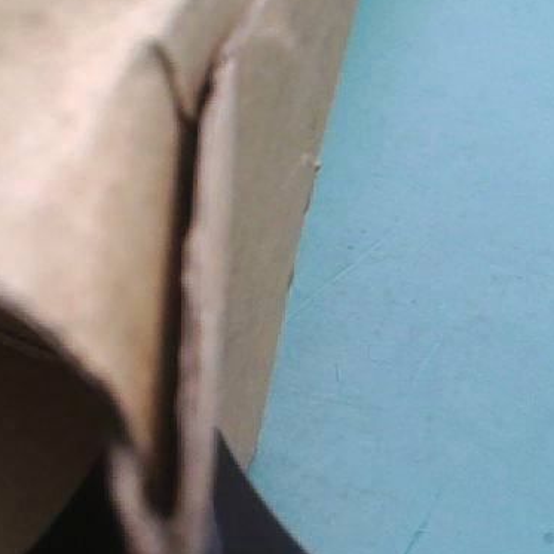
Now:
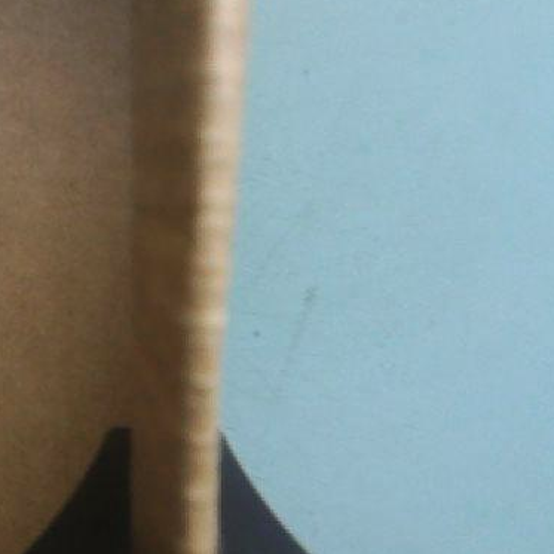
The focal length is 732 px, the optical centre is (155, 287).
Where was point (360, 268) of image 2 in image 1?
out of view
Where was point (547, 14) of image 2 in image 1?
out of view
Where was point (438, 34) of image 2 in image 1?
out of view
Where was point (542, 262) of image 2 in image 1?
out of view
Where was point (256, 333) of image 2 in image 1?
[546, 536]
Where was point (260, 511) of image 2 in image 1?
on the gripper
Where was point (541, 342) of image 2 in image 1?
out of view
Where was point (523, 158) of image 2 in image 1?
out of view
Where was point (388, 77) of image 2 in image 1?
out of view
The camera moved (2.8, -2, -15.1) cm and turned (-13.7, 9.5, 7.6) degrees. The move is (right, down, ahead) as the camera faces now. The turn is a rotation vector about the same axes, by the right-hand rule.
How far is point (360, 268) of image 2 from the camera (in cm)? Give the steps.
In image 1: out of view, so can't triangulate
Estimated depth ≈ 41.5 cm
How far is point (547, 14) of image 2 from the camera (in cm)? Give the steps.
In image 1: out of view, so can't triangulate
Estimated depth ≈ 48.2 cm
